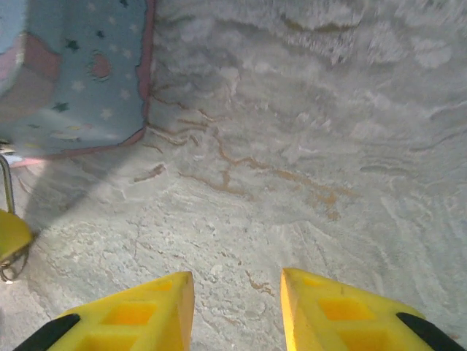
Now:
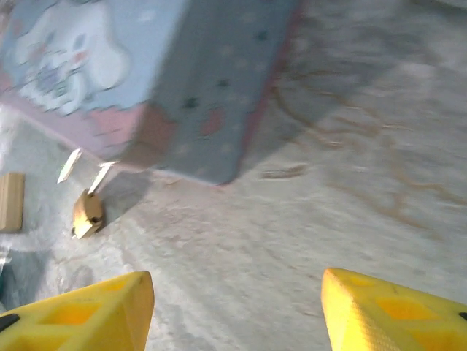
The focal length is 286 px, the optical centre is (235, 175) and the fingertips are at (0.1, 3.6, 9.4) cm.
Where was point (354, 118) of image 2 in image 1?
[191, 118]
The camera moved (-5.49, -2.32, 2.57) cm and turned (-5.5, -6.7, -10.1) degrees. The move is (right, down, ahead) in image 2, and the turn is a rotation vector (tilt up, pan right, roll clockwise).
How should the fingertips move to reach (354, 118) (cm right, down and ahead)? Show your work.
In image 1: (191, 118)
Lens distortion: small
With the camera's turn undone = (191, 118) rotated by (5.5, 6.7, 10.1) degrees = (237, 86)
Disparity in x = 237 - 354 = -117 px
Pixels from centre = 237 - 235 = 2 px
Depth = (focal length * move right - pixels from centre * move ahead) / disparity = (286 * (-5.49) - 2 * 2.57) / (-117) = (-1570.14 - 5.14) / (-117) = -1575.28 / (-117) = 13.5 cm
Right of the camera = (x - centre x) * depth / focal length = (354 - 235) * 13.5 / 286 = 5.6 cm
Down from the camera = (y - centre y) * depth / focal length = (118 - 175) * 13.5 / 286 = -2.7 cm
Offset = (right, down, depth) - fingertips = (5.6, -2.7, 13.5) - (0.1, 3.6, 9.4) = (5.5, -6.3, 4.1) cm
Between the fingers? no
